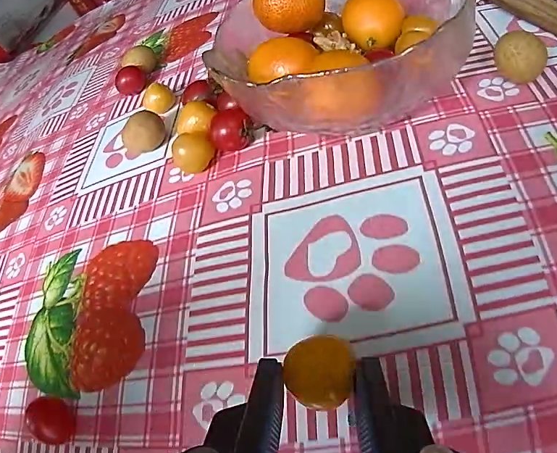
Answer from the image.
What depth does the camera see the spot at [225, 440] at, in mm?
Approximately 87 millimeters

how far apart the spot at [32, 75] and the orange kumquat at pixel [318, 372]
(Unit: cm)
Approximately 56.3 centimeters

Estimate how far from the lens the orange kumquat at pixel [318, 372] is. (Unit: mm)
Approximately 114 millimeters

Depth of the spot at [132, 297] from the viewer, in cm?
Approximately 18.7 centimeters

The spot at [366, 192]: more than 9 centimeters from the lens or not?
Yes

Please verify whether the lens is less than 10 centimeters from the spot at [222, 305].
No

